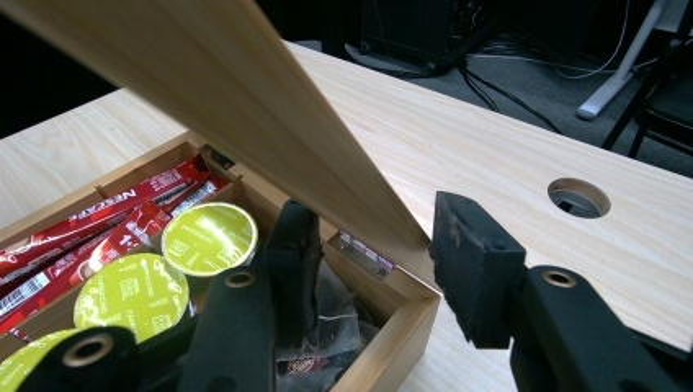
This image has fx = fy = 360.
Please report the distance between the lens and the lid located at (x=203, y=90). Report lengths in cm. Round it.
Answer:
That's 4 centimetres.
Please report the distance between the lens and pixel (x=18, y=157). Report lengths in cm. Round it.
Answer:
That's 39 centimetres.
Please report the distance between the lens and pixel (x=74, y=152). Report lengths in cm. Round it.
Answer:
That's 40 centimetres.
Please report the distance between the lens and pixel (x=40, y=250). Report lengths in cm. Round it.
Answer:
That's 20 centimetres.
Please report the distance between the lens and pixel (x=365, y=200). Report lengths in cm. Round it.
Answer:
That's 7 centimetres.
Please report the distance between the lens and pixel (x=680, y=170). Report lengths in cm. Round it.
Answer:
That's 120 centimetres.
